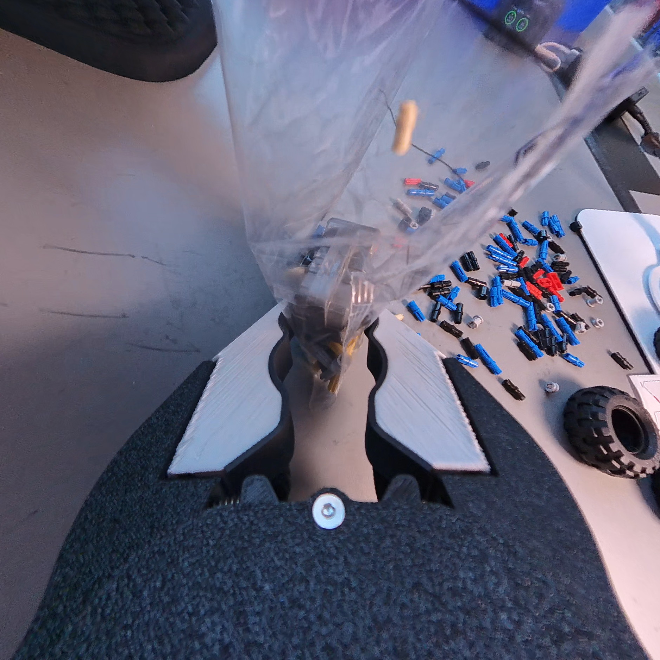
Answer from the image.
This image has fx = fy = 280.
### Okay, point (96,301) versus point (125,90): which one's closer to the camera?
point (96,301)

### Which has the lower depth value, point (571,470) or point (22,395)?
point (22,395)

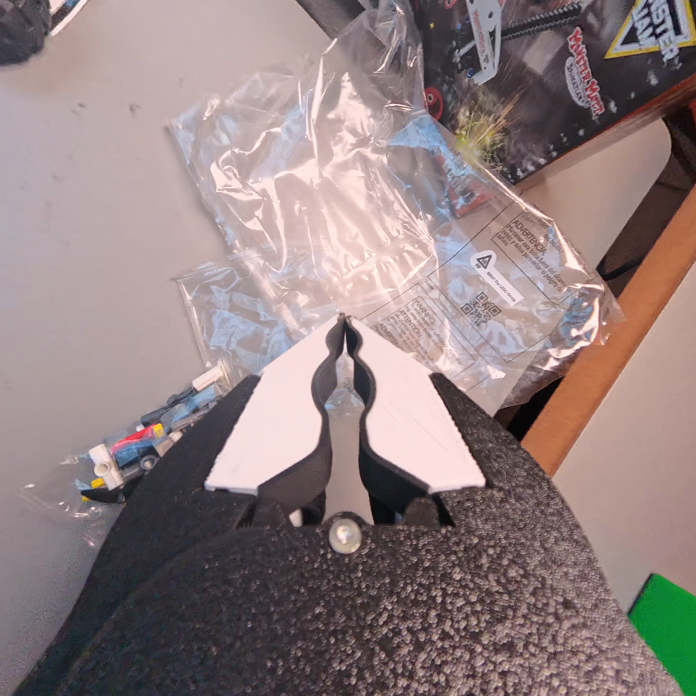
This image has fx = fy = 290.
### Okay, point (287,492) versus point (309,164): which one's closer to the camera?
point (287,492)

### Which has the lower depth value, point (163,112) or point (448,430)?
point (448,430)

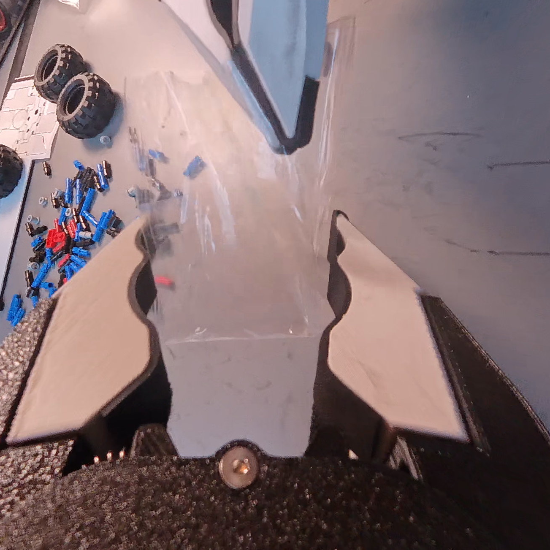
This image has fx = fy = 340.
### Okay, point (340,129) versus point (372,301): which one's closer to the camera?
point (372,301)

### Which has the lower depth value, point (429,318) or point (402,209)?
point (429,318)

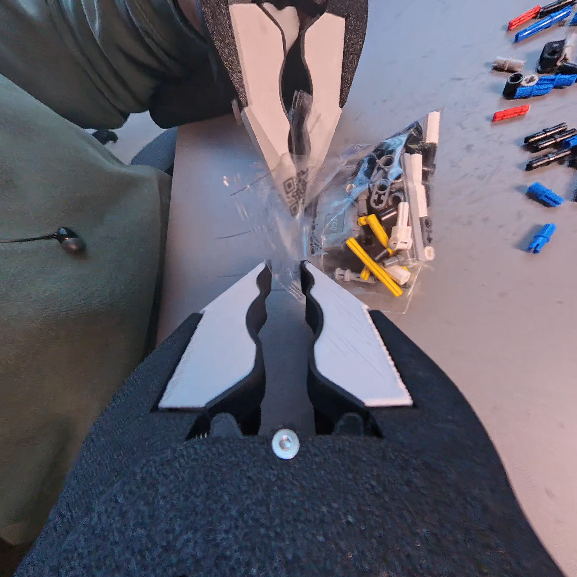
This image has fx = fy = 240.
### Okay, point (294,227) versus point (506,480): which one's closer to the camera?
point (506,480)

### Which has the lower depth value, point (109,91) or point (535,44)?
point (535,44)

